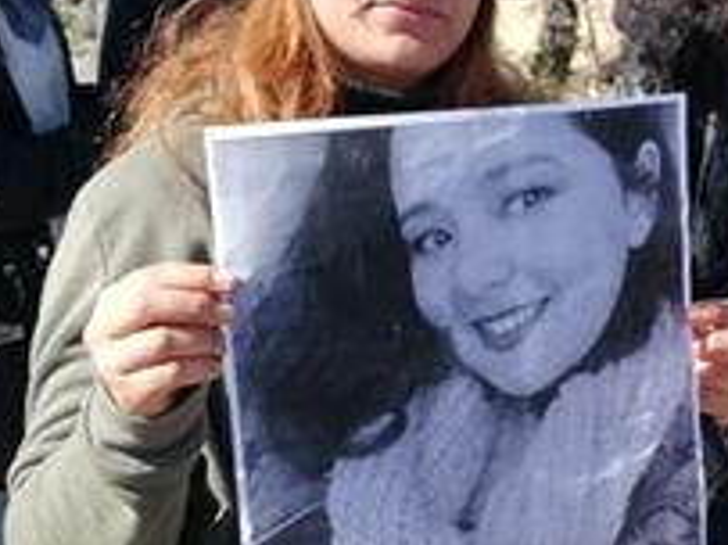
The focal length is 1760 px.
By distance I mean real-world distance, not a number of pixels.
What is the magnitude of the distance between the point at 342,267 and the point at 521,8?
16870 millimetres

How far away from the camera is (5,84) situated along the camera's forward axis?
303cm

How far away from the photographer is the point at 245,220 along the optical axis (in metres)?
1.38

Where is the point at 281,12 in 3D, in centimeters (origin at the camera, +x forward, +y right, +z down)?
(162, -7, -23)

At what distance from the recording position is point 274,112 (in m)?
1.59

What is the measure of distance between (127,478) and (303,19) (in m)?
0.44

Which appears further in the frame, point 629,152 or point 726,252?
point 726,252

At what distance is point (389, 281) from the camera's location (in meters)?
1.43

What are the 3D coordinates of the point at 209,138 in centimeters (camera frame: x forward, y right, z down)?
(136, -11, -10)

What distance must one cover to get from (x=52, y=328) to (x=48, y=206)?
1.42 metres

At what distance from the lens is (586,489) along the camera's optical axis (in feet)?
5.01

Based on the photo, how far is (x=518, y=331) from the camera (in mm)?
1478

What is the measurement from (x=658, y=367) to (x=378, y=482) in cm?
27

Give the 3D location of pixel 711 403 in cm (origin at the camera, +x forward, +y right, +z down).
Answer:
(167, 33, 13)

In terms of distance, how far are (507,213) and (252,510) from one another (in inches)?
12.4

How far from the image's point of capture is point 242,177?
1.37 m

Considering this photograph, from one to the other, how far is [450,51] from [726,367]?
388mm

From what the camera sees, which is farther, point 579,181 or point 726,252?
point 726,252

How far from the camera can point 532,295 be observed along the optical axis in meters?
1.48

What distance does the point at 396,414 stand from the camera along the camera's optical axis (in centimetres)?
146
